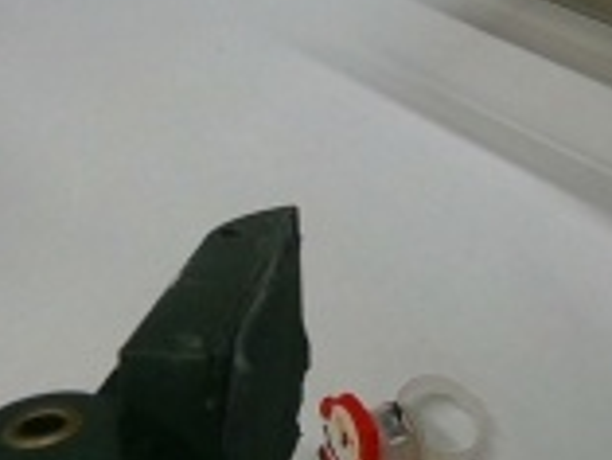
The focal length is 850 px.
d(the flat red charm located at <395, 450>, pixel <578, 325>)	5 centimetres
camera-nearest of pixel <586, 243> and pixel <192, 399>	pixel <192, 399>
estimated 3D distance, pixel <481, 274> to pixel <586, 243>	3 centimetres
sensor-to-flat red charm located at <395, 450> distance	16 centimetres
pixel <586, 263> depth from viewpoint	20 centimetres
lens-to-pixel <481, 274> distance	20 centimetres
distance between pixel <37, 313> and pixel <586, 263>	14 centimetres
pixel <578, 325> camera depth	19 centimetres
